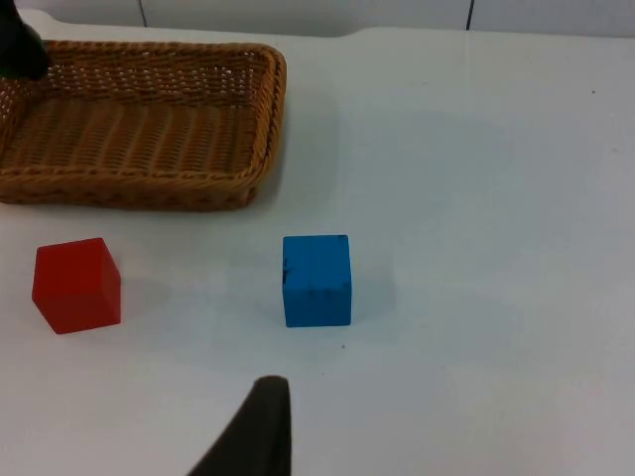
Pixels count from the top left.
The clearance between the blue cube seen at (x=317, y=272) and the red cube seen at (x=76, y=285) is 12.5 centimeters.
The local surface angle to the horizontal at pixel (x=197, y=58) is 77 degrees.
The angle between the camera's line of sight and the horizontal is 48 degrees.
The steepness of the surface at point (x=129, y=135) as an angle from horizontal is 1 degree.
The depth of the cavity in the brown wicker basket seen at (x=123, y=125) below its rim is 5.5 centimeters.
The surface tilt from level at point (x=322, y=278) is 1 degree.
